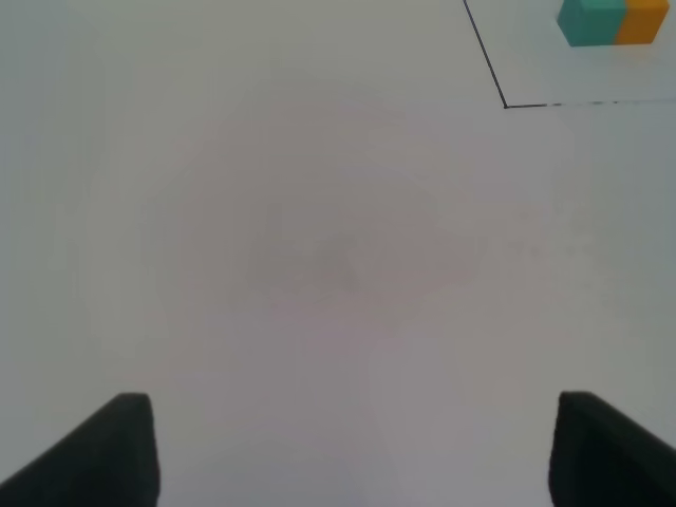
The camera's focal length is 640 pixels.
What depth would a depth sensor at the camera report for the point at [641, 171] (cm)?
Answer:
47.1 centimeters
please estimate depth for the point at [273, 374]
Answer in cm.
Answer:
36.2 centimeters
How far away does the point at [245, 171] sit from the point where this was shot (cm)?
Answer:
45.5 centimeters
